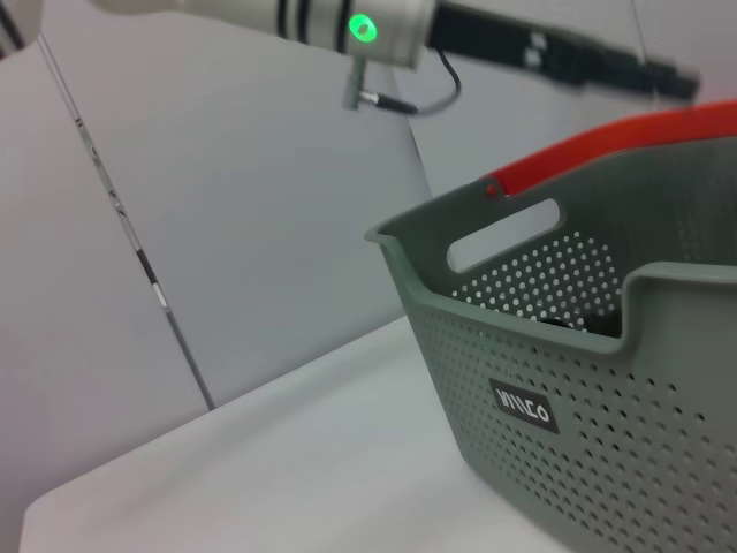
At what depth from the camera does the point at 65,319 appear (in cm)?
80.5

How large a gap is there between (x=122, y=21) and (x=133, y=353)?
0.38 m

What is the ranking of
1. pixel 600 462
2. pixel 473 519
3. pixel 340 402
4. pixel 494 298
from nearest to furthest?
pixel 600 462 < pixel 473 519 < pixel 494 298 < pixel 340 402

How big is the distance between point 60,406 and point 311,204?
1.249 feet

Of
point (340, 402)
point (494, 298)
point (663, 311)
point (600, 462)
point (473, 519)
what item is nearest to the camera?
point (663, 311)

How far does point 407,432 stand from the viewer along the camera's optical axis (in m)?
0.63

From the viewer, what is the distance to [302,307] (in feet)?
2.97

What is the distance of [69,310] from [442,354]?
1.722ft

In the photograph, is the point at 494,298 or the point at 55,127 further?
the point at 55,127

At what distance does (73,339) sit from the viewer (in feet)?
2.67

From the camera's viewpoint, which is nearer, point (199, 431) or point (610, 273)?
point (610, 273)

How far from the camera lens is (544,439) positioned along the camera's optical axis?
1.222 ft

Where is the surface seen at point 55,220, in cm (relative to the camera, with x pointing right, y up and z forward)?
(-35.6, 6.6, 78.4)

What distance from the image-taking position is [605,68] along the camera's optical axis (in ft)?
1.53

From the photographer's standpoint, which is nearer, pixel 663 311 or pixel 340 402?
pixel 663 311

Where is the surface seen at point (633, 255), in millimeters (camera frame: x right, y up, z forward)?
(219, 21, 596)

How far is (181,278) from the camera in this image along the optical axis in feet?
2.77

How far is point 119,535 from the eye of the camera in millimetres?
642

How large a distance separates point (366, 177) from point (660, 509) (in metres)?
0.66

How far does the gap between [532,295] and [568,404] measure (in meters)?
0.25

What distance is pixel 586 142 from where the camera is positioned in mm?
580

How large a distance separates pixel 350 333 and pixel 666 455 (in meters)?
0.67

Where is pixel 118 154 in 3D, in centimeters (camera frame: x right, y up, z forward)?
(-29.1, 14.2, 79.6)
